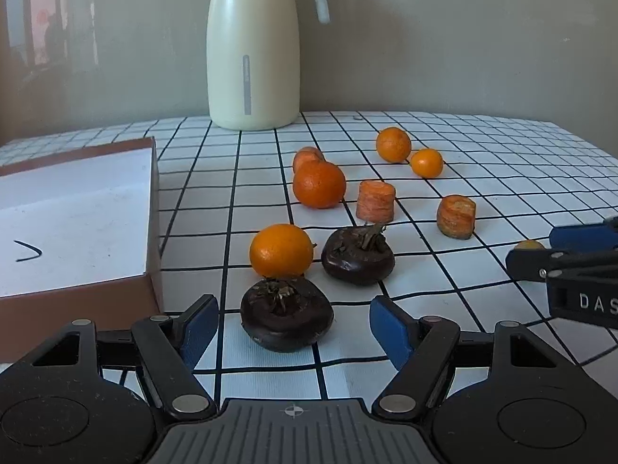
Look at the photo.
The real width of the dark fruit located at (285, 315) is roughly 4.5 cm.
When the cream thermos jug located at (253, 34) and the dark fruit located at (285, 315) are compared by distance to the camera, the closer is the dark fruit.
